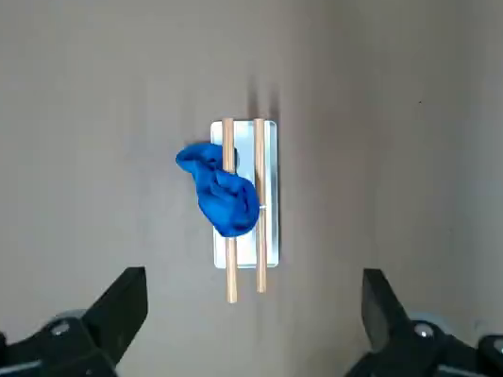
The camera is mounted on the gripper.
Q: How far should the hand move laterally to line up with the blue cloth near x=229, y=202? Measure in cm. Digits only. Positive means right.
A: -5.3
Q: Tell me the along-axis distance from the gripper's tips to the blue cloth. Measure in cm. Digits only.
A: 28.9
